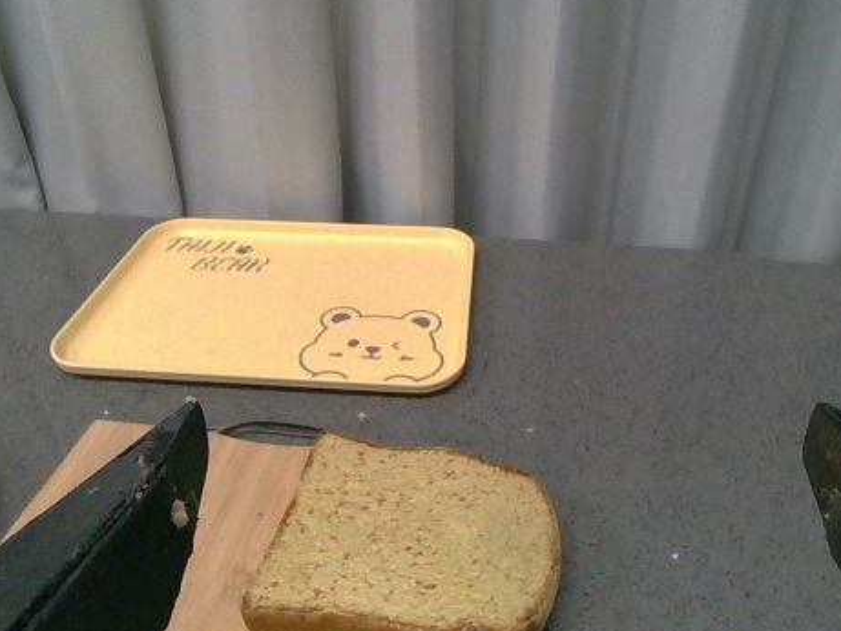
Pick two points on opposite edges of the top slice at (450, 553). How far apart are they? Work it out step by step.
Physical size: about 14.2 cm
Opposite edges: (280, 530), (559, 569)
Size in the image = sqrt((559 - 280)^2 + (569 - 530)^2) = 282 px
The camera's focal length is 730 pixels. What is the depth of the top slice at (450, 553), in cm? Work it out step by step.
Depth = focal length * physical size / size in the image = 730 * 14.2 / 282 = 36.8 cm
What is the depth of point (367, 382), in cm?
50.8
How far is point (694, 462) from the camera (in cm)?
45.3
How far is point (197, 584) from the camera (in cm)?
36.8
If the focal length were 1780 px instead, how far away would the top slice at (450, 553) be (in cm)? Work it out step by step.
Depth = focal length * physical size / size in the image = 1780 * 14.2 / 282 = 89.6 cm
